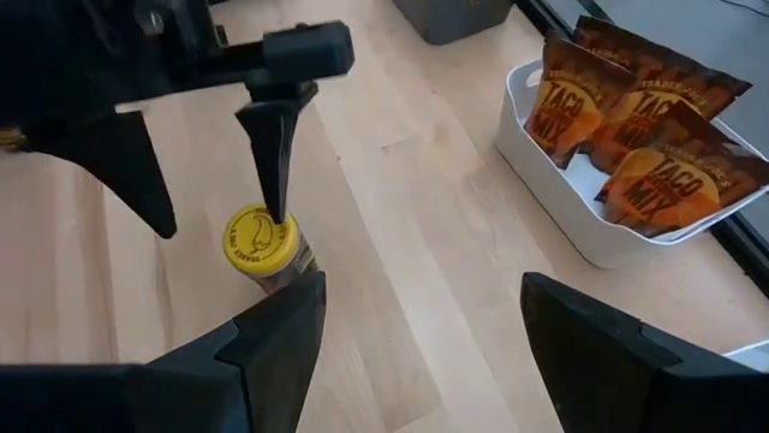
Image vertical correction to aim the jaws at the carried packet located at (585, 83): up
jaw tips to the grey bin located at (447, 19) forward along the approach axis: 0.408 m
the orange-brown foil packet located at (677, 79) L/R of the gripper: right
